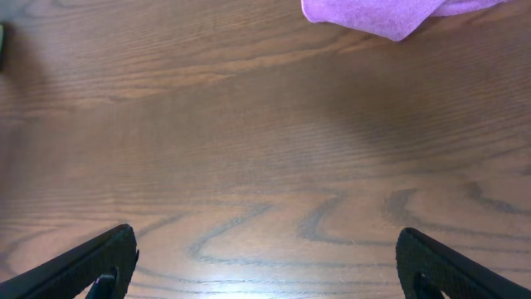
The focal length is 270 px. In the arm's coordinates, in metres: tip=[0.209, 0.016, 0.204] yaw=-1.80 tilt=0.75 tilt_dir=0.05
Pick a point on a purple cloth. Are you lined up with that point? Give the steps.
Purple cloth: pixel (387, 17)
Spot straight below the gripper: (311, 234)
Error right in the image ≈ 0.095 m
Error up in the image ≈ 0.226 m
Image right, in the arm's axes = (cos(yaw), sin(yaw)) = (cos(-1.80), sin(-1.80)) = (-0.227, -0.974)
Image up, in the arm's axes = (-sin(yaw), cos(yaw)) = (0.974, -0.227)
Move = error right · image right + error up · image up = 0.095 · (-0.227, -0.974) + 0.226 · (0.974, -0.227) = (0.199, -0.144) m
Goal = tip + move = (0.209, 0.016) + (0.199, -0.144) = (0.408, -0.128) m
Length of the move = √(0.199² + (-0.144)²) = 0.246 m
Lined up (within 0.02 m)? 0.246 ≥ 0.02, so no
